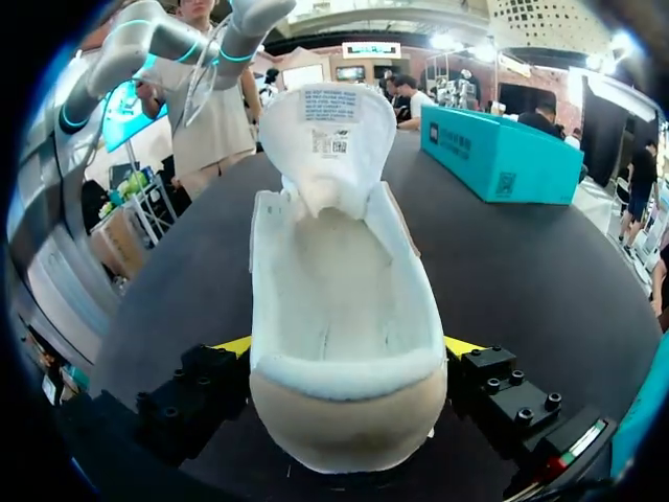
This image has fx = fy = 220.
[request] Compare the depth of the spot at (516, 198) and the spot at (349, 212). Which is farther?
[a] the spot at (349, 212)
[b] the spot at (516, 198)
[reply] [b]
[request] Compare the depth of the spot at (401, 120) and the spot at (513, 246). Which is farther?
[a] the spot at (513, 246)
[b] the spot at (401, 120)
[reply] [b]
[request] Compare the depth of the spot at (440, 270) and the spot at (183, 162). Which is farther?
[a] the spot at (440, 270)
[b] the spot at (183, 162)
[reply] [b]
[request] If I'm looking through this camera, how far away is the spot at (427, 108)?
[a] 73.9cm
[b] 46.3cm
[reply] [b]
